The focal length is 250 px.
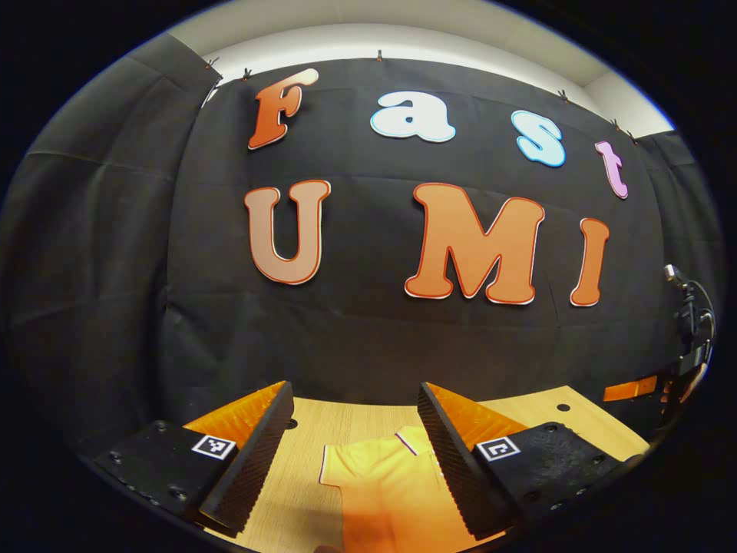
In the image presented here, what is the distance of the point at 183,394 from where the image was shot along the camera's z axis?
55.5cm

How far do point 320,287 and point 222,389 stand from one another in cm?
53.4

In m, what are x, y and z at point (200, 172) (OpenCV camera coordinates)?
(-0.533, -0.386, 0.587)

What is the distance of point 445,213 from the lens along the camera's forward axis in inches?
22.29

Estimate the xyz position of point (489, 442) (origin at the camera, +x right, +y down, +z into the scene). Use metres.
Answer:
(0.047, 0.071, 0.064)

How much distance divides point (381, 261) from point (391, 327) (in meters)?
0.197

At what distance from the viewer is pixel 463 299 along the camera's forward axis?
23.57 inches

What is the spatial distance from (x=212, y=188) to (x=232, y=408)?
774 millimetres

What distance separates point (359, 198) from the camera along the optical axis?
594mm

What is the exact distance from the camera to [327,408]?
1.993ft

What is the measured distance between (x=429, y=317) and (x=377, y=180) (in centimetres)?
42.0

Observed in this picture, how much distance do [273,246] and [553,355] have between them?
3.119 ft

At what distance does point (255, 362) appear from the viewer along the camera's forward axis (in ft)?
2.216

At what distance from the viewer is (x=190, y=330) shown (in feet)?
1.994

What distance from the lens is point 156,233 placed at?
52.0 centimetres

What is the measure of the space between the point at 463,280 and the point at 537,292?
23.3cm

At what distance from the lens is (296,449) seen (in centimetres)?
41.1

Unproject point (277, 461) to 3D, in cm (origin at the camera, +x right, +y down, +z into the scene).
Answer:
(-19.0, 44.9, 35.5)
